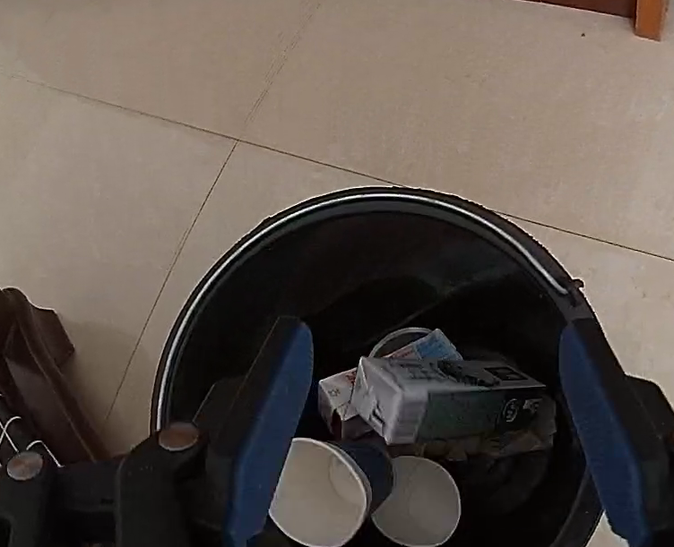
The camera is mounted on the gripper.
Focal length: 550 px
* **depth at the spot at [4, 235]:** 843 mm.
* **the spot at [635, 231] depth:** 448 mm.
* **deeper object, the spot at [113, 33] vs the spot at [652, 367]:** The spot at [113, 33].
